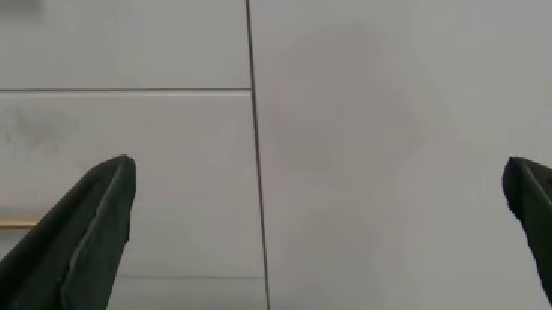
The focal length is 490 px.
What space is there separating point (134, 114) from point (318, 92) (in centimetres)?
15.7

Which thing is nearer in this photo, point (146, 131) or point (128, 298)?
point (146, 131)

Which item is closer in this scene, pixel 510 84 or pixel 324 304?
pixel 510 84

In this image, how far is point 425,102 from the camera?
0.402m

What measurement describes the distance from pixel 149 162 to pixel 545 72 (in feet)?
1.120

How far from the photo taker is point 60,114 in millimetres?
424

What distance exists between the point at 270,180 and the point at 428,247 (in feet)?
0.625

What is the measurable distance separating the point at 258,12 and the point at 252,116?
90mm

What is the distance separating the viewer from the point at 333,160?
0.442m

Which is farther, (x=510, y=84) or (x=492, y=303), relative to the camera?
(x=492, y=303)

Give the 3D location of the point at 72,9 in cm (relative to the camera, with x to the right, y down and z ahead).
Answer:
(-14.7, -10.5, 36.3)

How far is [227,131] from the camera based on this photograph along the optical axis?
42.6cm

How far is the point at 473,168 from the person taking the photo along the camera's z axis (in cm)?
44.0

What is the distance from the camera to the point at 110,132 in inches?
17.00

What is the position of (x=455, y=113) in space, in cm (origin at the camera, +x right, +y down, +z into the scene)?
(14.9, -3.5, 40.6)

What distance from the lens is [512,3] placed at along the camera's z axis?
35.1cm

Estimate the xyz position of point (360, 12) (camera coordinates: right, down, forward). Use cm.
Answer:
(6.2, -10.3, 35.9)

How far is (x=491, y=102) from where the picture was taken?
15.73 inches

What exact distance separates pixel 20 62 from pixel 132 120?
9.5 cm

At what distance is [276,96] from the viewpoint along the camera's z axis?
40.3cm

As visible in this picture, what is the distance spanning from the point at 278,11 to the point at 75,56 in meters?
0.163
